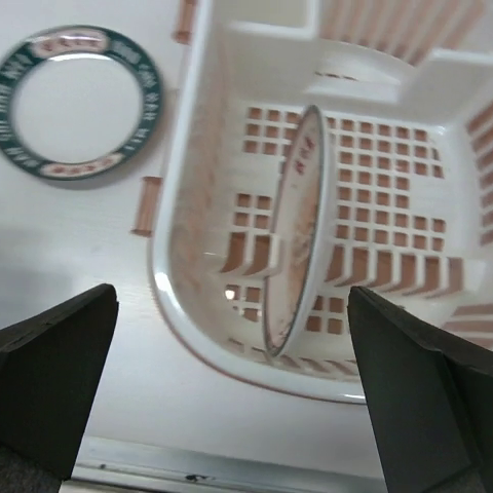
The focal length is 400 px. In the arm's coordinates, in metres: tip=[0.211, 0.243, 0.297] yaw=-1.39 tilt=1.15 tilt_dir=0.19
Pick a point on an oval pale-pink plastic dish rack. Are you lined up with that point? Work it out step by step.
Oval pale-pink plastic dish rack: at (439, 92)
Going straight down, the gripper lands at: (247, 334)
Error right in the picture ≈ 0.206 m
Error up in the picture ≈ 0.249 m
Picture right, in the arm's axes = (cos(yaw), sin(yaw)) = (cos(-1.39), sin(-1.39)) = (0.180, -0.984)
Picture up, in the arm's axes = (-sin(yaw), cos(yaw)) = (0.984, 0.180)
Move = error right × picture right + error up × picture up = 0.206 × (0.180, -0.984) + 0.249 × (0.984, 0.180) = (0.282, -0.158) m
New position = tip + move = (0.211, 0.243) + (0.282, -0.158) = (0.493, 0.085) m
Length of the move = √(0.282² + (-0.158)²) = 0.323 m
Lined up (within 0.02 m)? 0.323 ≥ 0.02, so no
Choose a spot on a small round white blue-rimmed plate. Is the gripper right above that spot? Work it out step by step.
Small round white blue-rimmed plate: at (74, 107)
Going straight down, the gripper lands at: (247, 334)
Error right in the picture ≈ -0.204 m
Error up in the picture ≈ 0.262 m
Picture right, in the arm's axes = (cos(yaw), sin(yaw)) = (cos(-1.39), sin(-1.39)) = (0.180, -0.984)
Picture up, in the arm's axes = (-sin(yaw), cos(yaw)) = (0.984, 0.180)
Move = error right × picture right + error up × picture up = -0.204 × (0.180, -0.984) + 0.262 × (0.984, 0.180) = (0.221, 0.248) m
New position = tip + move = (0.211, 0.243) + (0.221, 0.248) = (0.432, 0.491) m
Length of the move = √(0.221² + 0.248²) = 0.332 m
Lined up (within 0.02 m)? 0.332 ≥ 0.02, so no
